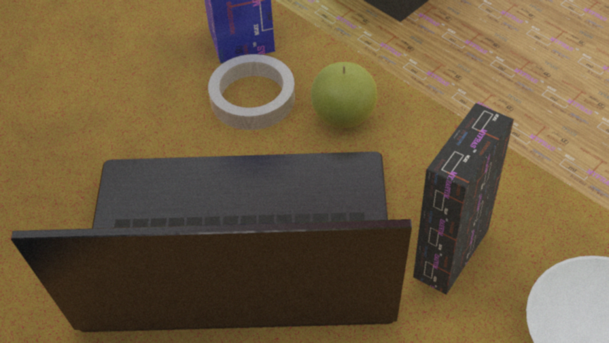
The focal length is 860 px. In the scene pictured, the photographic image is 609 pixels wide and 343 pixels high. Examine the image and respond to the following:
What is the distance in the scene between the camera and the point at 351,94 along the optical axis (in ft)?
3.10

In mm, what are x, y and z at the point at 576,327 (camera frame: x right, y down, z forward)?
(260, 149, 823)

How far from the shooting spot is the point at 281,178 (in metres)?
0.94

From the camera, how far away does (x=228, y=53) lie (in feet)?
3.48

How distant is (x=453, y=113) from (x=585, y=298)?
273 mm

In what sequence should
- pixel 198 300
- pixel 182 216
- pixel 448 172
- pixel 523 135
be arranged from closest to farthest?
1. pixel 448 172
2. pixel 198 300
3. pixel 182 216
4. pixel 523 135

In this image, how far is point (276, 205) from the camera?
91.5 cm

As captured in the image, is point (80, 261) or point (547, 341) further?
point (547, 341)

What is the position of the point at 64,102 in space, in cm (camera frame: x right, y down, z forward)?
(-29.0, -8.3, 103.8)

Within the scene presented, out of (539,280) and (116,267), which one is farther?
(539,280)

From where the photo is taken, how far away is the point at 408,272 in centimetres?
87.2

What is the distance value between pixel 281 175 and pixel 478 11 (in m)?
1.60

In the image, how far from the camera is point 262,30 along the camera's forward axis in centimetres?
104.9

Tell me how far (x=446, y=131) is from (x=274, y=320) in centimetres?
31.7

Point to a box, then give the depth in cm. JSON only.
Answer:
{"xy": [460, 196], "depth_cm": 73.0}

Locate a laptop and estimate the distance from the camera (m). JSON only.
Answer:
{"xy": [228, 256], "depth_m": 0.702}

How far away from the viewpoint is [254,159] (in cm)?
95.6

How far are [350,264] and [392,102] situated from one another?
1.141 feet

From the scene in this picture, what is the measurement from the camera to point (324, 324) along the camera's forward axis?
0.83 m
